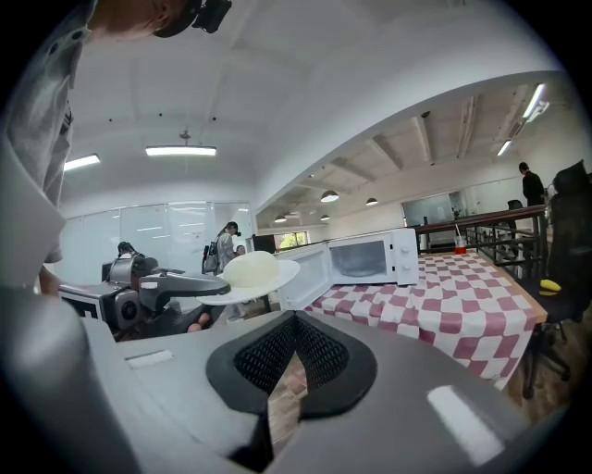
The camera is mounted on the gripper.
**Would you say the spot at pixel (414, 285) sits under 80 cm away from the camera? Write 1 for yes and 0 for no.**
1

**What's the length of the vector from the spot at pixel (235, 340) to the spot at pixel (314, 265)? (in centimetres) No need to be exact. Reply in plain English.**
Taking depth into account, the spot at pixel (235, 340) and the spot at pixel (314, 265) are 62 cm apart.

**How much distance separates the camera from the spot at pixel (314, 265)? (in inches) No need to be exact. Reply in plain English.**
In this image, the depth of the spot at pixel (314, 265) is roughly 26 in.

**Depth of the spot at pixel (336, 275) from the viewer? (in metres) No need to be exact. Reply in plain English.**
The range from the camera to the spot at pixel (336, 275) is 0.78 m.

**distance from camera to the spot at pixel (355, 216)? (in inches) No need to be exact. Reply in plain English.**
The spot at pixel (355, 216) appears at a camera distance of 230 in.

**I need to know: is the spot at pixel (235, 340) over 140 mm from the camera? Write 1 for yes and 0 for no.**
0

